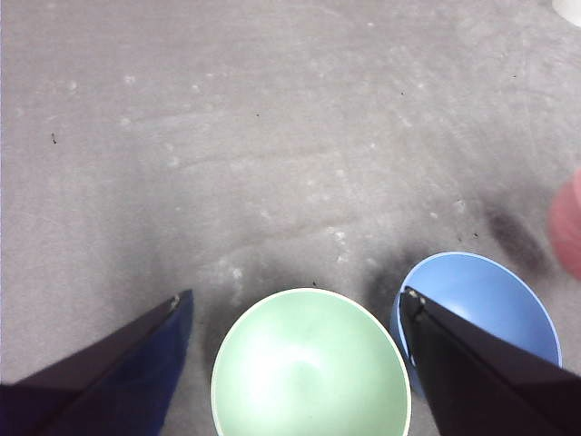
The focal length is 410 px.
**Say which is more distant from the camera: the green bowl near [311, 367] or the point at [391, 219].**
the point at [391, 219]

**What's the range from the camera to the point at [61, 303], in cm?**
approx. 37.8 cm

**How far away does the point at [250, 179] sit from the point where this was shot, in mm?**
approx. 494 mm

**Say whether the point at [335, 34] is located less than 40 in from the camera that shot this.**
yes

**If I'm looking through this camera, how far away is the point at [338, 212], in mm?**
approx. 492 mm

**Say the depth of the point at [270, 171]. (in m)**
approx. 0.506 m

